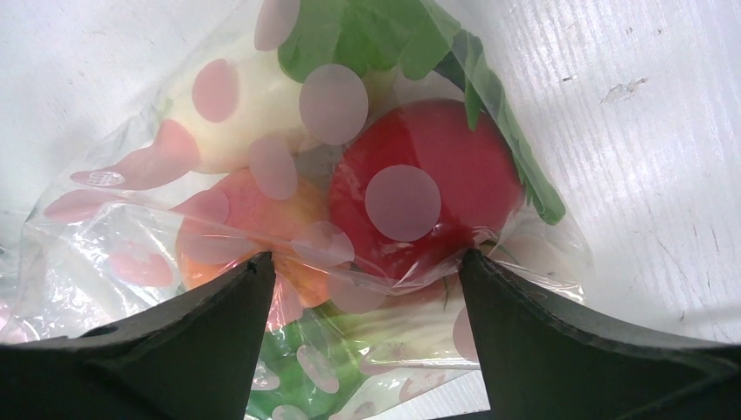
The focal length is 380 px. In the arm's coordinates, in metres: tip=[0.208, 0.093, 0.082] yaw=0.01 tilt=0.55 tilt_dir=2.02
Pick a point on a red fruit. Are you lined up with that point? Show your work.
Red fruit: at (423, 139)
Spot straight below the gripper: (364, 253)
Offset right in the image ≈ 0.020 m
Offset up in the image ≈ 0.045 m
Image right, in the arm's axes = (cos(yaw), sin(yaw)) = (cos(0.01), sin(0.01)) = (1.000, 0.010)
Image up, in the arm's axes = (-sin(yaw), cos(yaw)) = (-0.010, 1.000)
Move = offset right × image right + offset up × image up = 0.020 × (1.000, 0.010) + 0.045 × (-0.010, 1.000) = (0.020, 0.045) m
Goal = tip + move = (0.208, 0.093) + (0.020, 0.045) = (0.228, 0.138) m
Length of the move = √(0.020² + 0.045²) = 0.049 m
Lined up (within 0.02 m)? 0.049 ≥ 0.02, so no
